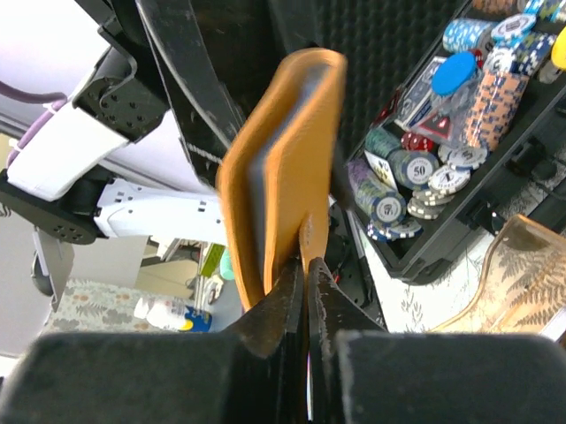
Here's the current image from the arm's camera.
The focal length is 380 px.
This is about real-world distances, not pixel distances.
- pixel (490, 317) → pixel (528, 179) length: 12.9 cm
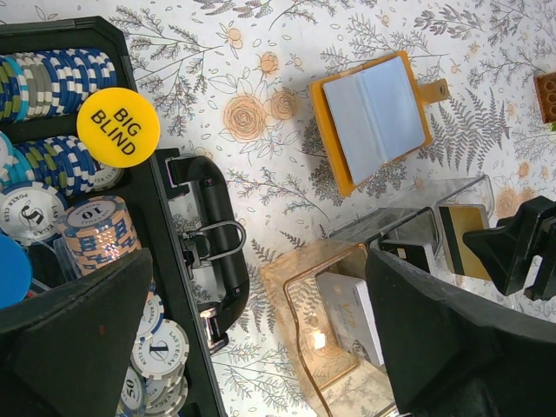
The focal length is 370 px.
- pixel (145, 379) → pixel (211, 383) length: 4.9 cm
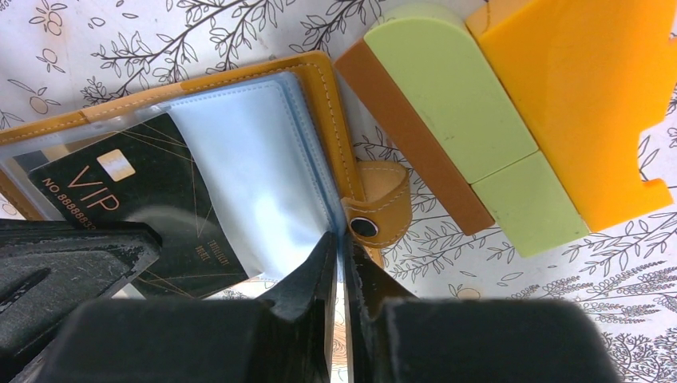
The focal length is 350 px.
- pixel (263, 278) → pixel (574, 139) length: 14.8 cm
